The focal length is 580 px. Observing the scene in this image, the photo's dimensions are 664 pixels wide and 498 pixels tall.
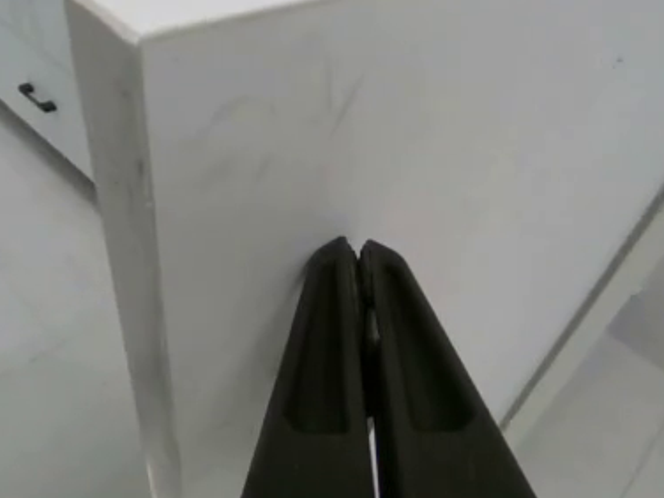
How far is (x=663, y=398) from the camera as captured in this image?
98.0 centimetres

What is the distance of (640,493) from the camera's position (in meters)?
0.843

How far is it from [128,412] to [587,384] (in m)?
0.758

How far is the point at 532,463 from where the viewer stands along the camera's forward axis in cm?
86.9

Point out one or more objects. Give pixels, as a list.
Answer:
- door (463, 133)

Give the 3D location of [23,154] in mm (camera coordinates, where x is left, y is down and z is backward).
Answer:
(643, -196, -1181)

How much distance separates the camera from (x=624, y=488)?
845 millimetres

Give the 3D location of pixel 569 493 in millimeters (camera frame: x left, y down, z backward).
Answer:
(-348, 360, -832)

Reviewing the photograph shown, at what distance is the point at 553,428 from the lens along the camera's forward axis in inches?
35.95

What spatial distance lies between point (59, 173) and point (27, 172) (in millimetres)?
60

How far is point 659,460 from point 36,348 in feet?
3.259

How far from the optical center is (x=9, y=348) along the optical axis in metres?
0.874

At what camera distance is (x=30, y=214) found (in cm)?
107.0

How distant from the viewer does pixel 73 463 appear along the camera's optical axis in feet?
2.516
